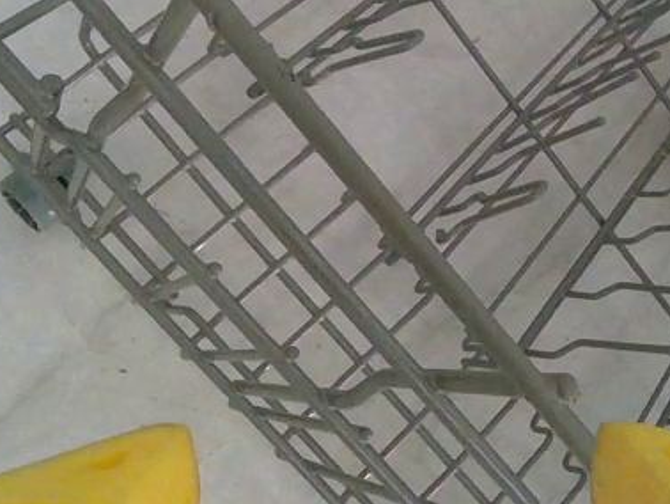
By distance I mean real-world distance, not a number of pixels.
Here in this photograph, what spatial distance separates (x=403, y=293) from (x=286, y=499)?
115 mm

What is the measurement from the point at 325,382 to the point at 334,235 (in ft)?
0.24

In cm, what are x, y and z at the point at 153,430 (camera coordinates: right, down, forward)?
(-2.2, 2.2, 9.0)

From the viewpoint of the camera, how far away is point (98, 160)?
165 mm

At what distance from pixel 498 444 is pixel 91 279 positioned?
9.01 inches

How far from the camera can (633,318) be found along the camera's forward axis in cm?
44.3

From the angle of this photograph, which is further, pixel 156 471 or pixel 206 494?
pixel 206 494

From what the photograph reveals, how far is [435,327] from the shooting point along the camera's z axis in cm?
37.3

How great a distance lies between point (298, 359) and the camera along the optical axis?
347 millimetres

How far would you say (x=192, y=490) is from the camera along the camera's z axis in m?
0.10

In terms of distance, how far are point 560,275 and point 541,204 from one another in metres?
0.05

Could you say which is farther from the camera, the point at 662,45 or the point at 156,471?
the point at 662,45

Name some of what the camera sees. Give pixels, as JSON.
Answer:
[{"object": "rack", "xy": [275, 107]}]

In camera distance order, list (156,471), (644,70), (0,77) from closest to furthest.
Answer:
(156,471), (0,77), (644,70)

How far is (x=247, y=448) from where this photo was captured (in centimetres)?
33.5

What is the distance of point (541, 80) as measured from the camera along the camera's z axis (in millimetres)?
441

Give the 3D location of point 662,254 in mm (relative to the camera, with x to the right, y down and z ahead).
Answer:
(225, 2, 464)

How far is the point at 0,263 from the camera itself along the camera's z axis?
30.5 centimetres
